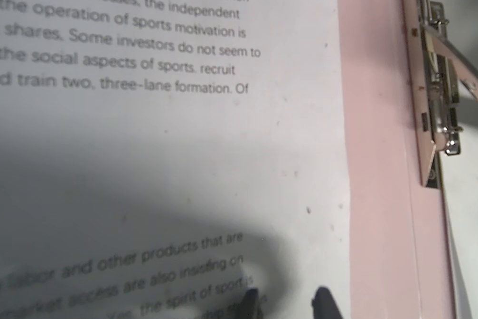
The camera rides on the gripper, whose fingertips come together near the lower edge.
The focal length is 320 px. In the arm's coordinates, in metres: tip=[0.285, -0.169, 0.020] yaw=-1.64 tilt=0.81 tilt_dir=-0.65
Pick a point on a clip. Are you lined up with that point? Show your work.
Clip: at (433, 76)
Going straight down, the gripper lands at: (274, 304)
Error right in the picture ≈ 0.072 m
Error up in the picture ≈ 0.077 m
Picture right, in the arm's axes = (cos(yaw), sin(yaw)) = (cos(-1.64), sin(-1.64)) = (-0.069, -0.998)
Picture up, in the arm's axes = (-sin(yaw), cos(yaw)) = (0.998, -0.069)
Move = error right × picture right + error up × picture up = 0.072 × (-0.069, -0.998) + 0.077 × (0.998, -0.069) = (0.072, -0.077) m
Target = tip + move = (0.285, -0.169) + (0.072, -0.077) = (0.357, -0.246) m
Length of the move = √(0.072² + (-0.077)²) = 0.105 m
Lined up (within 0.02 m)? 0.105 ≥ 0.02, so no
